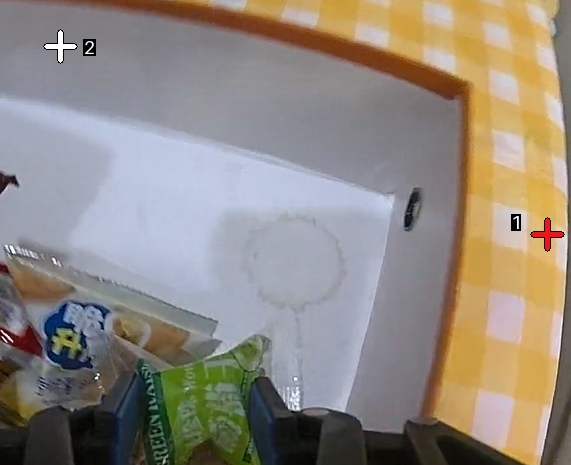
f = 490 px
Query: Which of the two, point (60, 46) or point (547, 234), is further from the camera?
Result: point (547, 234)
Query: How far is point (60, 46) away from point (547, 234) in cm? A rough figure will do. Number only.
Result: 33
